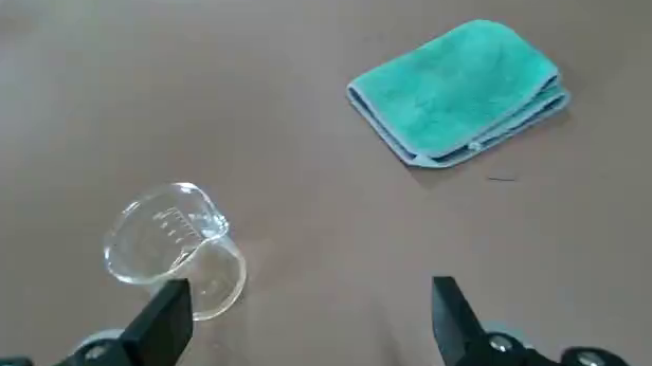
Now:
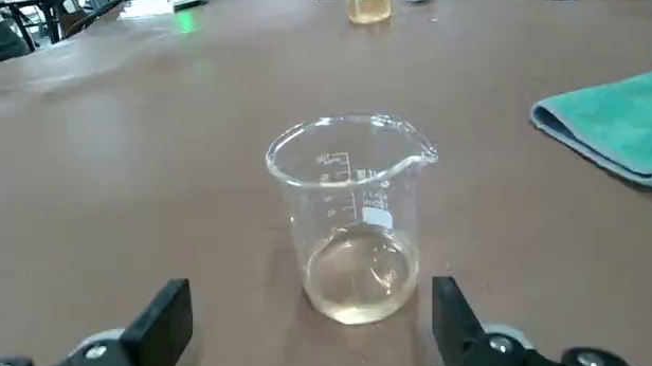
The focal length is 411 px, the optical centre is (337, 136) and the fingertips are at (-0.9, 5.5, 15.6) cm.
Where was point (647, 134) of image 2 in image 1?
[418, 115]
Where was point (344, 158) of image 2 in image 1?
[175, 210]
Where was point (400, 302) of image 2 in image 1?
[236, 295]
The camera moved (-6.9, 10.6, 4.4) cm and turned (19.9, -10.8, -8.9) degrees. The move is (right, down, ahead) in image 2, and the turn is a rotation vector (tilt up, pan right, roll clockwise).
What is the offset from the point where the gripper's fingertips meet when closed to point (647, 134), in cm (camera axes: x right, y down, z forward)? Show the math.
Same point in image 1: (418, 115)
Lens distortion: small
With the camera's turn undone = (418, 115) rotated by (-19.9, 10.8, 8.9) degrees = (500, 286)
Parallax in y = 286 - 134 = 152 px
Pixels from centre = 286 - 136 = 150 px
Depth = (focal length * move down - pixels from centre * move ahead) / parallax = (411 * 10.6 - 150 * 4.4) / 152 = (4356.6 - 660) / 152 = 3696.6 / 152 = 24.3 cm
Right of the camera ≈ 18.5 cm
Down from the camera ≈ -0.1 cm
Offset = (right, down, depth) - fingertips = (18.5, -0.1, 24.3) - (-0.9, 5.5, 15.6) = (19.4, -5.6, 8.7) cm
Between the fingers? no
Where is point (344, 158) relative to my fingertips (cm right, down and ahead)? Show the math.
Same point in image 1: (175, 210)
Lens distortion: small
With the camera's turn undone = (175, 210) rotated by (-19.9, 10.8, 8.9) degrees = (225, 341)
Parallax in y = 341 - 158 = 183 px
Pixels from centre = 341 - 136 = 205 px
Depth = (focal length * move down - pixels from centre * move ahead) / parallax = (411 * 10.6 - 205 * 4.4) / 183 = (4356.6 - 902) / 183 = 3454.6 / 183 = 18.9 cm
Right of the camera = (x - centre x) * depth / focal length = (344 - 337) * 18.9 / 411 = 0.3 cm
Down from the camera = (y - centre y) * depth / focal length = (158 - 136) * 18.9 / 411 = 1.0 cm
Offset = (right, down, depth) - fingertips = (0.3, 1.0, 18.9) - (-0.9, 5.5, 15.6) = (1.2, -4.5, 3.3) cm
Between the fingers? no
